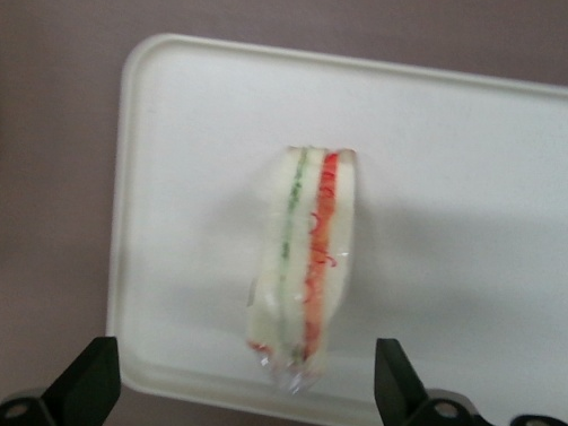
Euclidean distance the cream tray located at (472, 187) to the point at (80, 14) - 29.5 cm.
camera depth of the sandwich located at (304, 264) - 26.1 cm.
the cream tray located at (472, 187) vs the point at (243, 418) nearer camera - The cream tray located at (472, 187).
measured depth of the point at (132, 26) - 29.7 cm.
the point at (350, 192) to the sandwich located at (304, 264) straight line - 6.1 cm.
